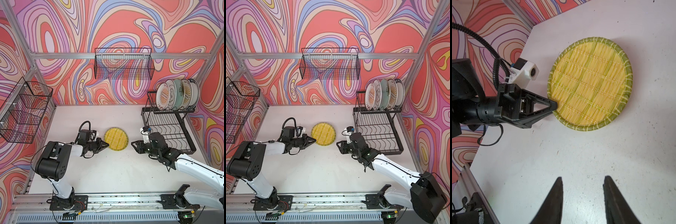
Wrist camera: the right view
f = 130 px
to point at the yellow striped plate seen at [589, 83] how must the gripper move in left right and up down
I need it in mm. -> right by 9; up by 18
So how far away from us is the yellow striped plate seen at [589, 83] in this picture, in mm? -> 272
